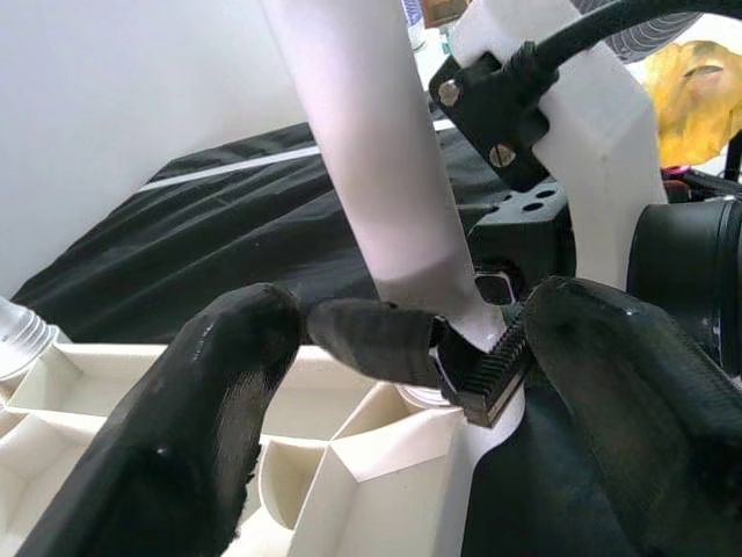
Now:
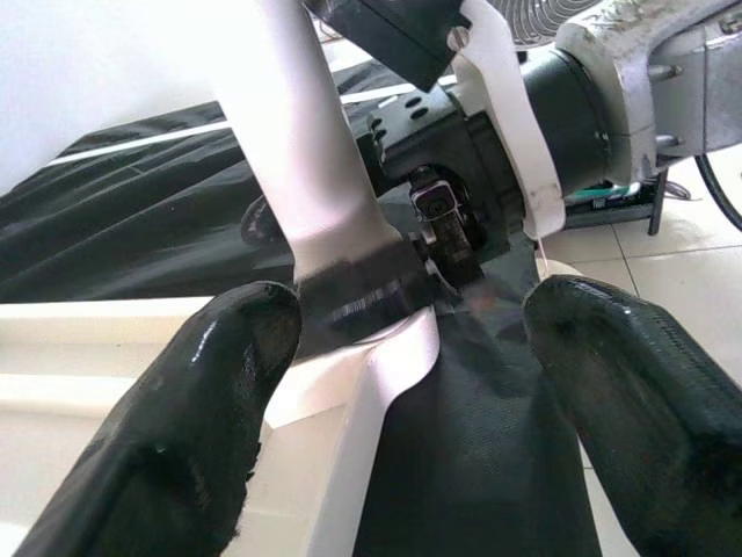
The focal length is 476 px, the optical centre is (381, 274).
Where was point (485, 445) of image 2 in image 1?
[585, 515]
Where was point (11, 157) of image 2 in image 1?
[110, 185]
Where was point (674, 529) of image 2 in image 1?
on the gripper
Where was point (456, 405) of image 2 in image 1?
[551, 468]
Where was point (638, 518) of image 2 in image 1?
on the gripper
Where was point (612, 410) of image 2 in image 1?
on the gripper
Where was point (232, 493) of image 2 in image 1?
on the gripper
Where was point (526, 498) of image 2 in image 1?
out of view
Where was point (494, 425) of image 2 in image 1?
[594, 494]
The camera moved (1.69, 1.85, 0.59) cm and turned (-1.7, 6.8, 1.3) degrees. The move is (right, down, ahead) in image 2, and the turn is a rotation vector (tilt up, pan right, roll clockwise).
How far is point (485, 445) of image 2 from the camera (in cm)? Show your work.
In image 1: (585, 515)
Lens distortion: small
Corrected for the turn = (585, 515) rotated by (1.7, -6.8, -1.3) degrees = (524, 484)
Disparity in x = 524 - 485 = 39 px
Pixels from centre = 524 - 381 = 143 px
Depth = (focal length · move right - pixels from centre · move ahead) / disparity = (476 · 1.69 - 143 · 0.59) / 39 = (804.44 - 84.37) / 39 = 720.07 / 39 = 18.5 cm
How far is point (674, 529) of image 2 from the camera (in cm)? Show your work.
In image 1: it moves with the camera, so can't triangulate
Depth ≈ 6.2 cm
